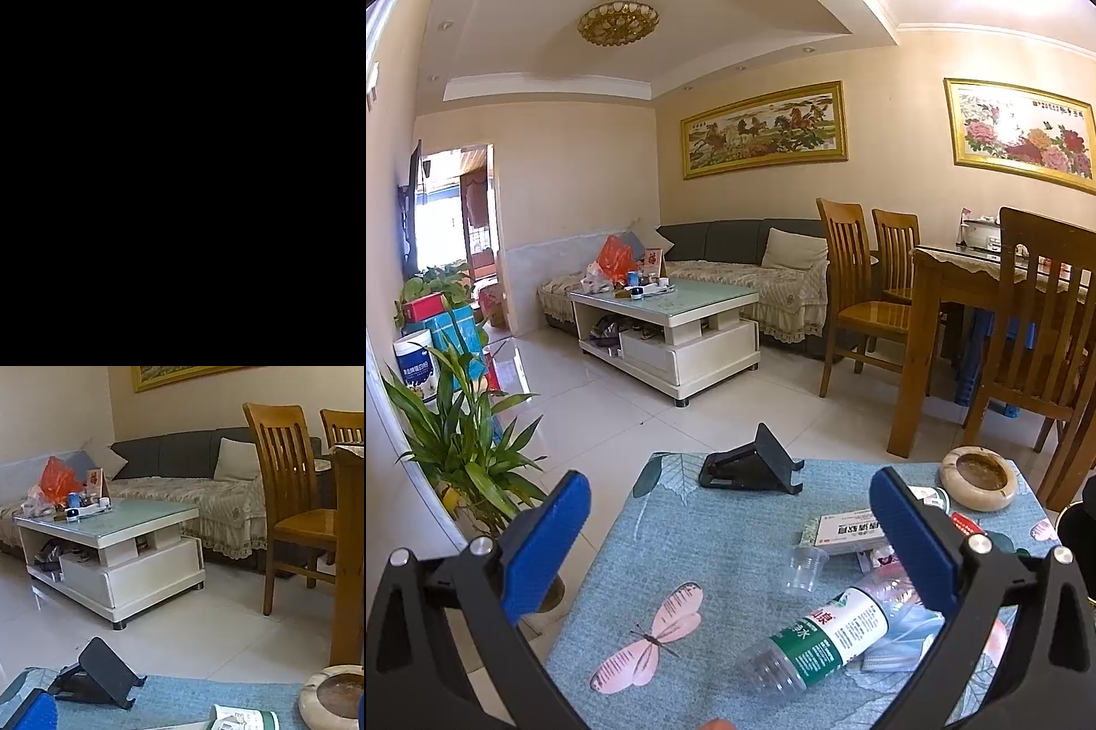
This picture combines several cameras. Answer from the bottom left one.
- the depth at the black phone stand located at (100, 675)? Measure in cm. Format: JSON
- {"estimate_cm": 47.5}
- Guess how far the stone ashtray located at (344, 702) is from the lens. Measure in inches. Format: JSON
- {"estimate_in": 16.4}
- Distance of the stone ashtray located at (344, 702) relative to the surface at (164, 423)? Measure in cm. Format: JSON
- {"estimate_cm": 341.9}
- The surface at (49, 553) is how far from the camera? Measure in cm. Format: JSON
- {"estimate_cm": 219.2}
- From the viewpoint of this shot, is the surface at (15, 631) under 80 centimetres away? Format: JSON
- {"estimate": false}
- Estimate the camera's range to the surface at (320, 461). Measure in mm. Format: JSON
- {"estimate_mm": 2189}
